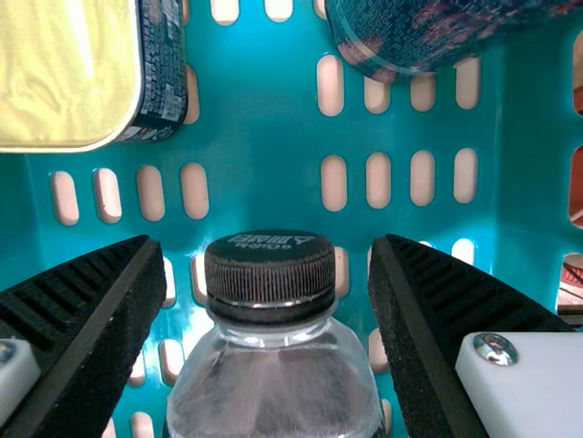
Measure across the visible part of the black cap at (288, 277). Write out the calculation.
True size ≈ 3.7 cm
Endpoints: (206, 277), (334, 277)
Size in pixels = 334 - 206 = 128 px
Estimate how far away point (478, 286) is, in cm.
9.1
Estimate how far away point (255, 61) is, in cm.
13.5
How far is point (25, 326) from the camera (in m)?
0.08
